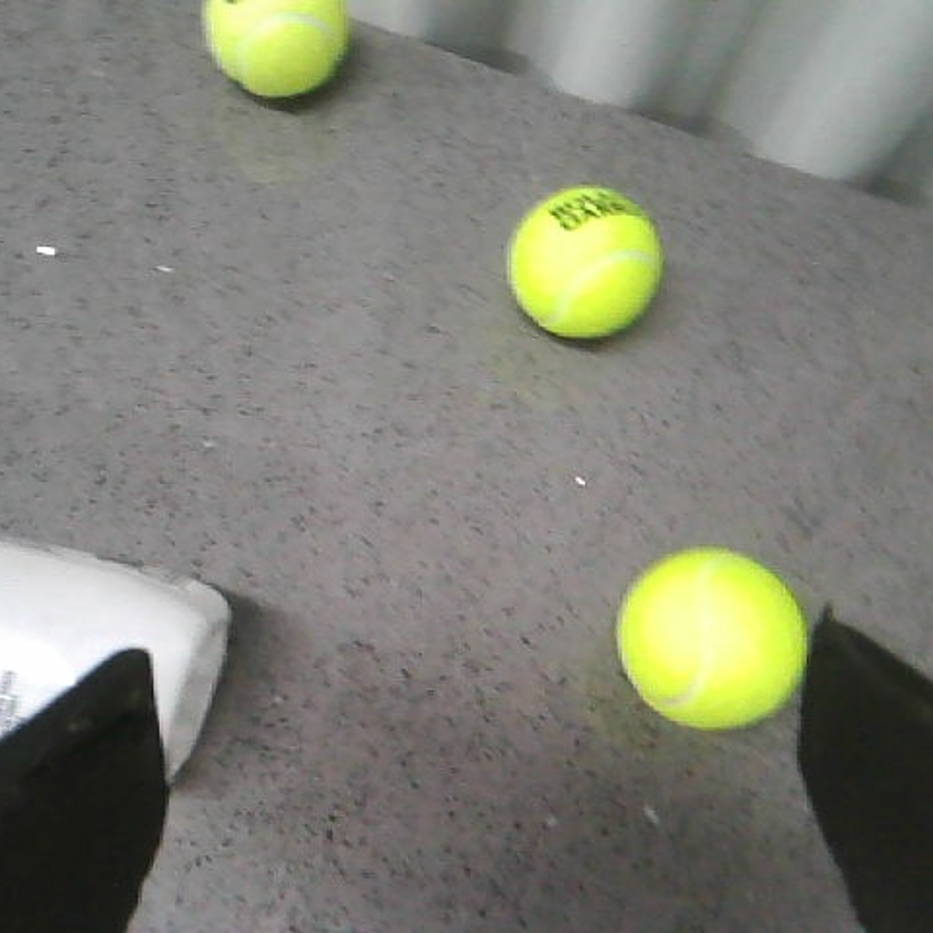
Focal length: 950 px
If this picture were projected onto a screen, which side would the ball be on for the audience in front: right or left?
Answer: right
If this photo were printed and then turned round through a half circle, which side would the ball be on, left or right?
Answer: left
